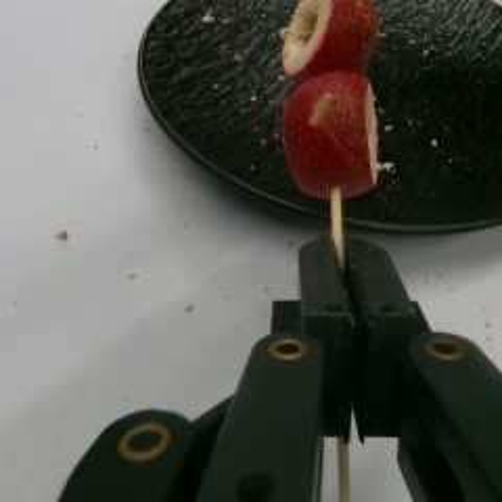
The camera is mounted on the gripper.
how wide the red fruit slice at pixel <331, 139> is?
1.9 cm
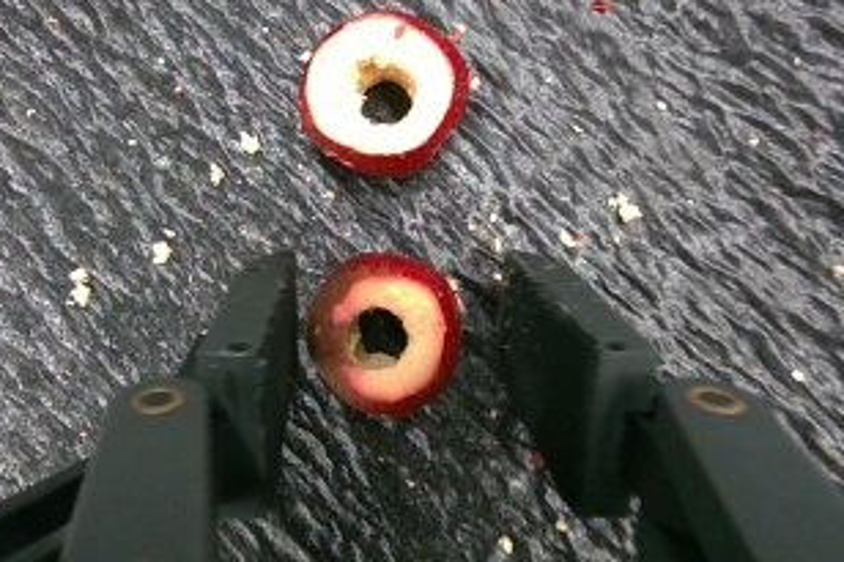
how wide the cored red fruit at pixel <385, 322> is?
2.6 cm
